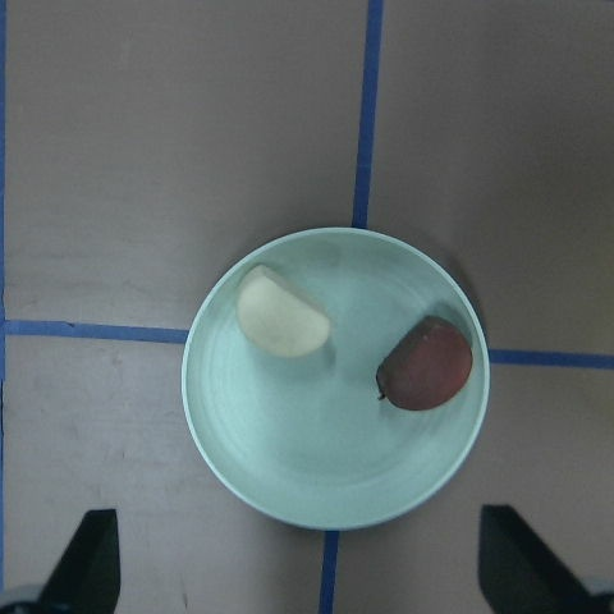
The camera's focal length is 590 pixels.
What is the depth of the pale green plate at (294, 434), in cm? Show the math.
True size ≈ 20.0 cm
Opposite edges: (182, 378), (488, 378)
Apparent size = 488 − 182 = 306 px
Depth = focal length × true size / apparent size = 590 × 20.0 / 306 = 38.6 cm
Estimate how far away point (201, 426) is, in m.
0.395
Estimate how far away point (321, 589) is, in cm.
43.3
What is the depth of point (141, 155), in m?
0.391
